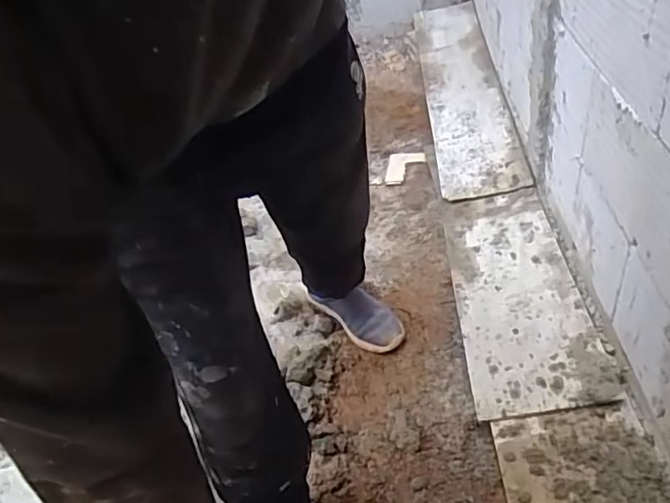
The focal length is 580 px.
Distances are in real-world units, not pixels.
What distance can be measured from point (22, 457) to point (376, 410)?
34.56 inches

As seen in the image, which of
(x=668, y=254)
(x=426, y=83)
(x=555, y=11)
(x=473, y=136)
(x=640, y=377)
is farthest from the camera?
(x=426, y=83)

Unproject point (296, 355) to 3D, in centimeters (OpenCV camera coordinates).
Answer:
(-8.6, 23.2, 129.3)

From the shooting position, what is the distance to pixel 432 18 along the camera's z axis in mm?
2348

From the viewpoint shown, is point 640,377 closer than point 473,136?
Yes

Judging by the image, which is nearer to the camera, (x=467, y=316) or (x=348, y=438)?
(x=348, y=438)

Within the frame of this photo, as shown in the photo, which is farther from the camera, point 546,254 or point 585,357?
point 546,254

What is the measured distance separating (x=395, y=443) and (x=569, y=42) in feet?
2.936

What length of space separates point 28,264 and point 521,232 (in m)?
1.289

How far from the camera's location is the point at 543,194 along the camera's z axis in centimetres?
147.2

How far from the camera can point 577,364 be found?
1.081 meters

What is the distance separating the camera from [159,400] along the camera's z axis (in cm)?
39.9

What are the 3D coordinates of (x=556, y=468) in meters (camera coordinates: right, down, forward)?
(0.365, 0.357, 0.949)

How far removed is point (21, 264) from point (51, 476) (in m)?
0.195

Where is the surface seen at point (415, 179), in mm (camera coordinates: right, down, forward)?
(245, -218, 1760)

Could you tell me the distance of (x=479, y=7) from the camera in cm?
220.6

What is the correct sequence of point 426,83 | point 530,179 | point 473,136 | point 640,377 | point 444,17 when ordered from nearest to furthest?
1. point 640,377
2. point 530,179
3. point 473,136
4. point 426,83
5. point 444,17

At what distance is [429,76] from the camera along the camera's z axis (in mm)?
2109

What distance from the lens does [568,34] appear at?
3.956 feet

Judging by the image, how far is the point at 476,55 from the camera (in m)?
2.091

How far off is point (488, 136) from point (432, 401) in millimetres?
909

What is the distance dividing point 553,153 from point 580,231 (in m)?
0.245

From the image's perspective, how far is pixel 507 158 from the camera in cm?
163.9
